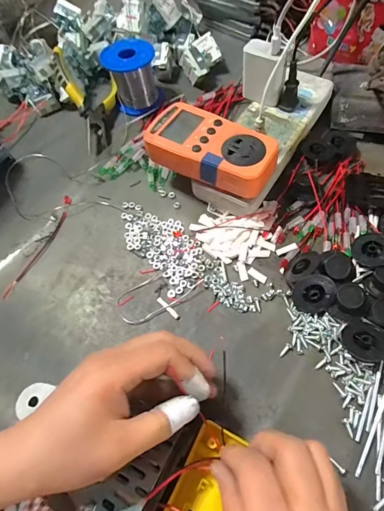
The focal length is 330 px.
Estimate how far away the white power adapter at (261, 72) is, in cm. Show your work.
Endpoints: (268, 41), (266, 105)
Actual size ≈ 7.3 cm
Size in the image = √((268 − 266)² + (105 − 41)²) = 64 px
Distance from the camera = focal length × actual size ÷ size in the image = 330 × 7.3 ÷ 64 = 37.6 cm
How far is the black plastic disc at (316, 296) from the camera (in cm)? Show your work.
Endpoints: (291, 293), (336, 293)
Actual size ≈ 4.0 cm
Size in the image = 336 − 291 = 45 px
Distance from the camera = focal length × actual size ÷ size in the image = 330 × 4.0 ÷ 45 = 29.3 cm
